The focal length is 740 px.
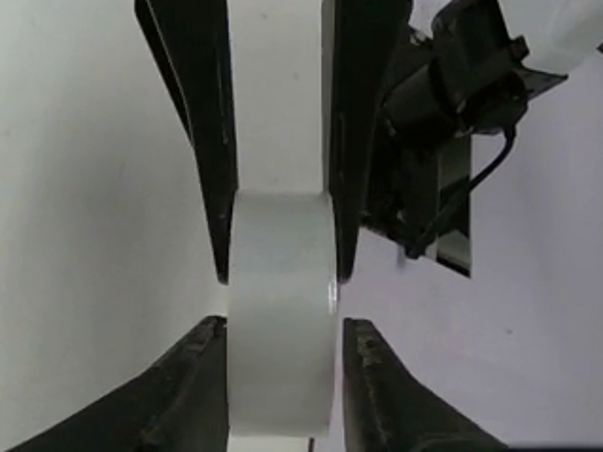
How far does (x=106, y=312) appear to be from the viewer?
0.41 meters

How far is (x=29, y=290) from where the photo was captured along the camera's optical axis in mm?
395

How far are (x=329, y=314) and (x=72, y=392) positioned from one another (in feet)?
0.94

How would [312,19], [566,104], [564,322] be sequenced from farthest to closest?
[566,104] → [564,322] → [312,19]

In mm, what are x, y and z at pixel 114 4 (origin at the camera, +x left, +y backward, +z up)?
(122, -488, 143)

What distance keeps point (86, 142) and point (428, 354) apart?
10.98 inches

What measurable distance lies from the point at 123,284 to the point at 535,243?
38.7 cm

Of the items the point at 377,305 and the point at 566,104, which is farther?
the point at 566,104

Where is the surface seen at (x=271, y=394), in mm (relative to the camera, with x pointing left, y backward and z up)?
(6, -142, -32)

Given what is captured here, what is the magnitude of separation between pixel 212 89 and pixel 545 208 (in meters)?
0.59

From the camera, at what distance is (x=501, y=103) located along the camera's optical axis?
1.610 feet

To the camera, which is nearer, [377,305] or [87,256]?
[87,256]

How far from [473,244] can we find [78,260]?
328mm

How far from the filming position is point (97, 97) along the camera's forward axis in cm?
45.8

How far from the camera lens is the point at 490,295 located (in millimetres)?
599

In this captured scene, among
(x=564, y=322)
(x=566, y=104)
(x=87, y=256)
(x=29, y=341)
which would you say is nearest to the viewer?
(x=29, y=341)

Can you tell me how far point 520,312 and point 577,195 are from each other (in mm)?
171

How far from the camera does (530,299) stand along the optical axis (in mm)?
627

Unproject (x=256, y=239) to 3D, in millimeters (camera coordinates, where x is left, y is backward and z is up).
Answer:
(9, -145, -3)

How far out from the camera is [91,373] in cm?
39.8

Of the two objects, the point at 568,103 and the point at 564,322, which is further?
the point at 568,103

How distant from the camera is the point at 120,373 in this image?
16.02 inches

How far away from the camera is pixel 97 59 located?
1.533ft
